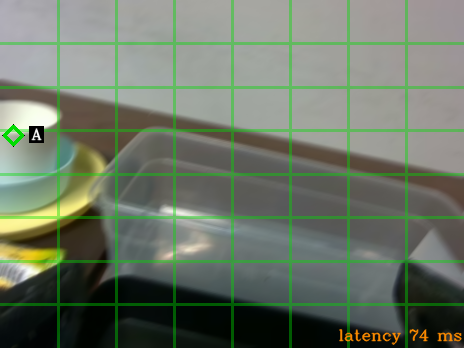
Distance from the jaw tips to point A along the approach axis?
Around 19.5 centimetres
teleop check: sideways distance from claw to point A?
20.3 centimetres to the left
